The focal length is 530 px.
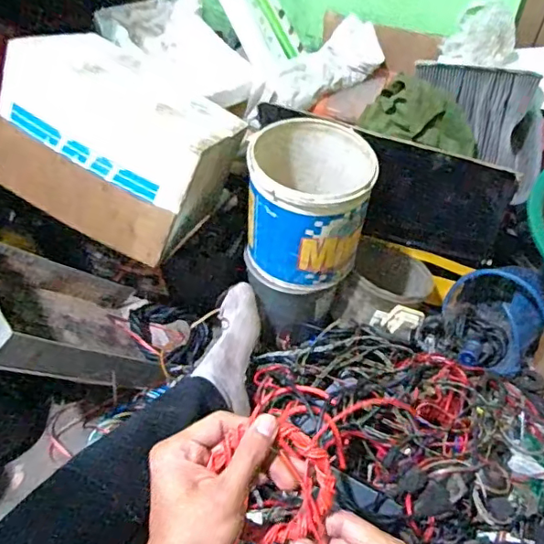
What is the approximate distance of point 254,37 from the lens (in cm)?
100.3

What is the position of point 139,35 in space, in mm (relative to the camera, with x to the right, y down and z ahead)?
(-233, -426, 1021)

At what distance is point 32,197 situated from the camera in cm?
76.1

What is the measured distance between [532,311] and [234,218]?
0.53 meters

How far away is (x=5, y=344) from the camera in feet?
2.23

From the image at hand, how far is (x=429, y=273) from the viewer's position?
90.3 cm

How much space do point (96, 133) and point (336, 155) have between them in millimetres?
350

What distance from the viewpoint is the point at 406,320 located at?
0.86 metres

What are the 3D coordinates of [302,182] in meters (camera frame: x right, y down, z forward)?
(0.054, -0.147, 0.888)

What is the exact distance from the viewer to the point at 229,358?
80.0 cm

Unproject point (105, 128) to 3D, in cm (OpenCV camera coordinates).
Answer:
(-20.6, -18.0, 71.4)

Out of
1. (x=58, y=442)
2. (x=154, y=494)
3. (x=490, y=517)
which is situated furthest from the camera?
(x=58, y=442)

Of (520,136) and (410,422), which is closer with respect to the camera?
(410,422)

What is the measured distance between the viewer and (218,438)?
1.208ft

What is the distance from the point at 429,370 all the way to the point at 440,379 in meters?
0.02

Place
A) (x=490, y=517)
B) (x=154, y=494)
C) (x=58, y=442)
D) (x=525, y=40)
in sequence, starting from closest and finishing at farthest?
(x=154, y=494) → (x=490, y=517) → (x=58, y=442) → (x=525, y=40)

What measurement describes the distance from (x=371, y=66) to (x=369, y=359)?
1.894 feet

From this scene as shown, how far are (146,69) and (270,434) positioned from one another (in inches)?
27.25

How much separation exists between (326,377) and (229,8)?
671 millimetres

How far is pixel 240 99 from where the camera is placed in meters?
0.98

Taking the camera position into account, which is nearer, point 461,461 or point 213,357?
point 461,461

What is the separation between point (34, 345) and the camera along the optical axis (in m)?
0.71
